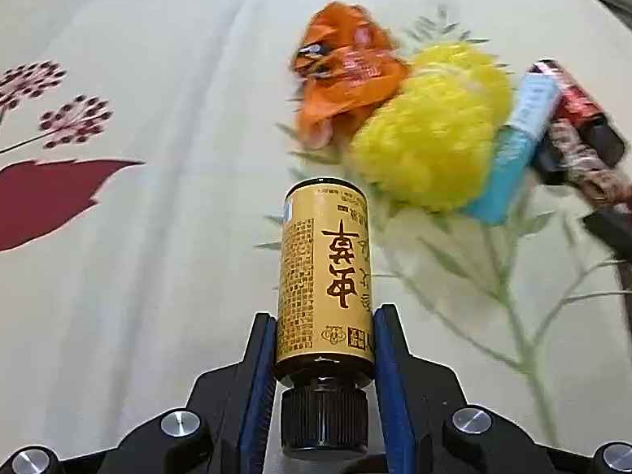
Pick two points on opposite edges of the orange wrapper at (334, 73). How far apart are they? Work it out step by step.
Actual size: about 5.4 cm
Endpoints: (298, 107), (383, 29)
Size in pixels = sqrt((383 - 298)^2 + (107 - 29)^2) = 115 px
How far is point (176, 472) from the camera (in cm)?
6.8
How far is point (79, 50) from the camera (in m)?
0.28
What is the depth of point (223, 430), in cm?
7.9
